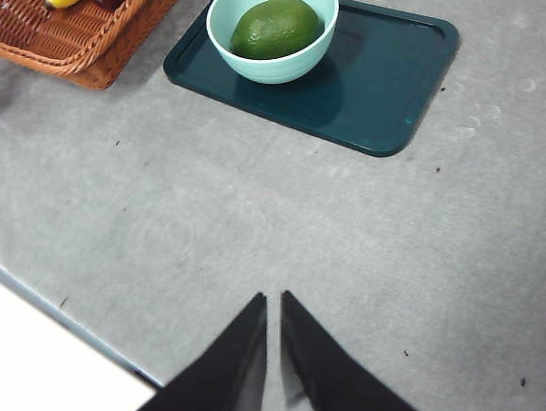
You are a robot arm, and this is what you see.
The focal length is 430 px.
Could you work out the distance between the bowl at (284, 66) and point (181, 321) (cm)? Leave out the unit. 22.6
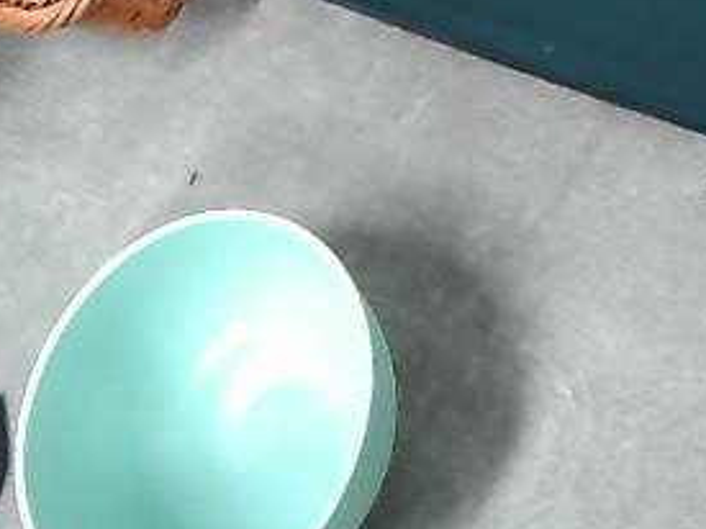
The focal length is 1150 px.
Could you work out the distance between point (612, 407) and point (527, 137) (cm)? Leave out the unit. 9.6
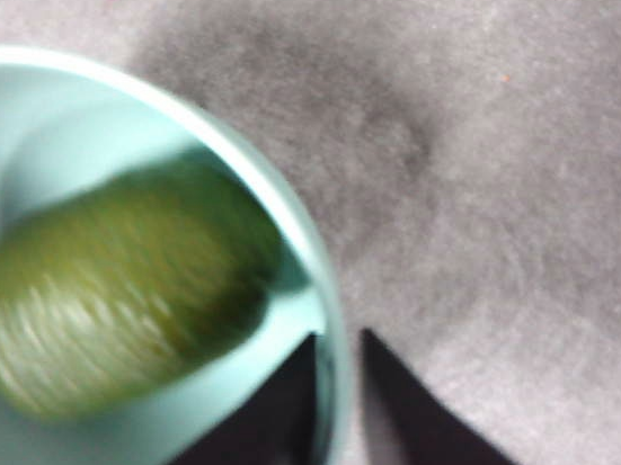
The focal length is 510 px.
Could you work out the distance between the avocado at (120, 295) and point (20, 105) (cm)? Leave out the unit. 5.4
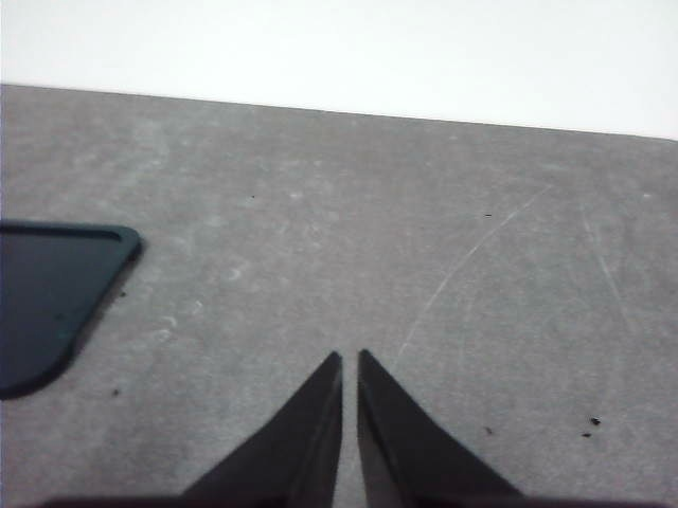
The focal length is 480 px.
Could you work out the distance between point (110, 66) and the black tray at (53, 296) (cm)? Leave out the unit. 49.4
